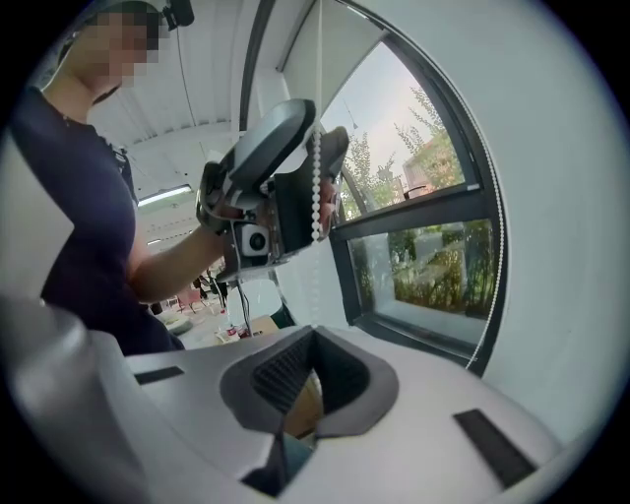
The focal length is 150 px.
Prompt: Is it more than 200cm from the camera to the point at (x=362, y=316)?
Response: no

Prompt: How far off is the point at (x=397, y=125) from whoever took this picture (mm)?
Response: Roughly 484mm from the viewpoint.

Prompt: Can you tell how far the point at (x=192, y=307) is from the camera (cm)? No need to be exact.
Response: I'd estimate 313cm.

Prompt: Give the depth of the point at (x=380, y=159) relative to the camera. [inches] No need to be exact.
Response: Looks like 25in.

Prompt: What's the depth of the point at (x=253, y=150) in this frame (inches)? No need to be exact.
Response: The depth is 3in.

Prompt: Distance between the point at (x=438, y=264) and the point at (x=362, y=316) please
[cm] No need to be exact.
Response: Straight line: 58cm.

